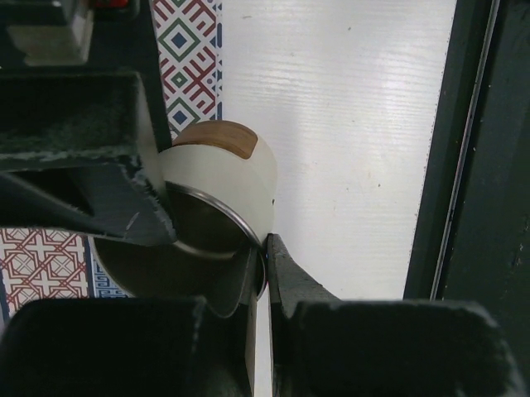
forward distance from fingertips along the gripper's axis to the patterned placemat near column 45, row 264: 7.2 cm.
